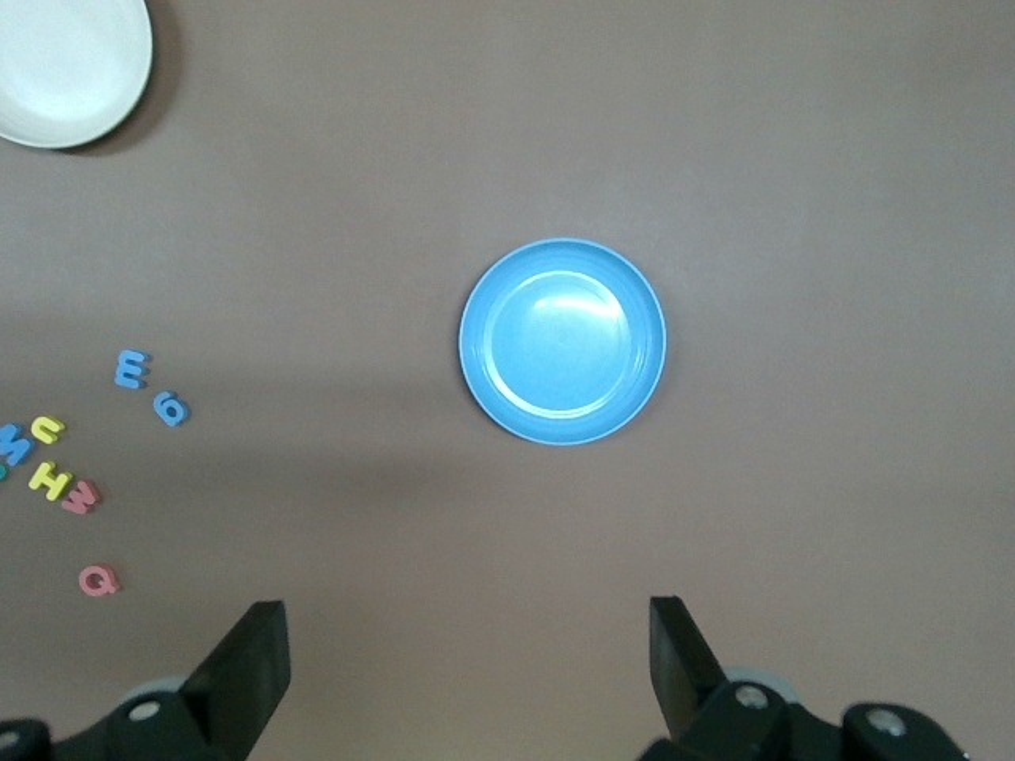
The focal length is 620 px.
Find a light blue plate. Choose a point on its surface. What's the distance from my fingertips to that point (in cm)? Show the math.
Where the fingertips would meet: pixel (470, 606), depth ≈ 16.4 cm
Light blue plate: pixel (562, 340), depth ≈ 60.7 cm
Forward = object depth - fingertip depth = 60.7 - 16.4 = 44.3 cm
Right of the fingertips ≈ 6.1 cm
Down from the fingertips ≈ -10.2 cm
Straight-line distance = sqrt(forward^2 + right^2 + down^2) = sqrt(44.3^2 + 6.1^2 + (-10.2)^2) = 45.9 cm
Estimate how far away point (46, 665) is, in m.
0.651
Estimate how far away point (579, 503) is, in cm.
63.2
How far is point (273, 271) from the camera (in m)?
0.603
